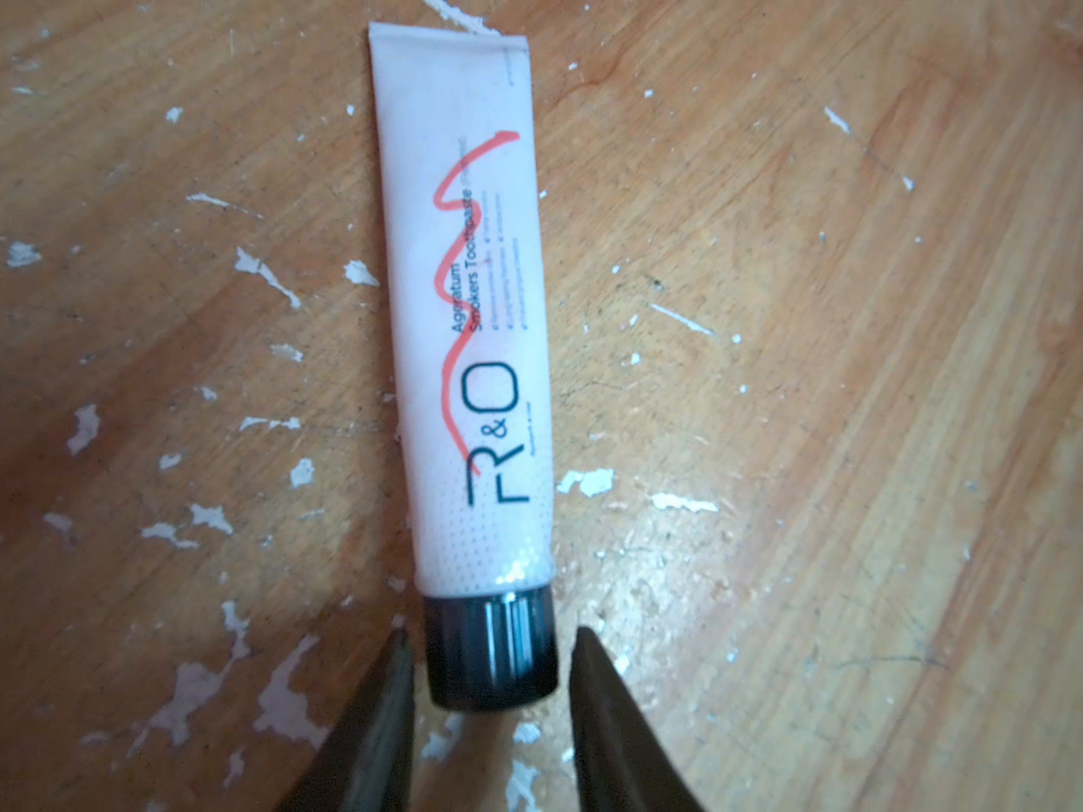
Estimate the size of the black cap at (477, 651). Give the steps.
Actual size ≈ 2.7 cm
Opposite edges: (427, 657), (556, 644)
Size in pixels = √((556 − 427)² + (657 − 644)²) = 130 px
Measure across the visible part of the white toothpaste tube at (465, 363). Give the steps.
Actual size ≈ 3.6 cm
Opposite edges: (396, 369), (548, 358)
Size in pixels = √((548 − 396)² + (369 − 358)²) = 152 px
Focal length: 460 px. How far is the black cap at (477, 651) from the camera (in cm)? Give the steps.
Depth = focal length × actual size ÷ size in pixels = 460 × 2.7 ÷ 130 = 9.6 cm
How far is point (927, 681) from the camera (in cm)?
12.6
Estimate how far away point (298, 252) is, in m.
0.12
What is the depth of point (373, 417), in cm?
11.6
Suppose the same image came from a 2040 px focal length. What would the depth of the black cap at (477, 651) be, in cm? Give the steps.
Depth = focal length × actual size ÷ size in pixels = 2040 × 2.7 ÷ 130 = 42.4 cm
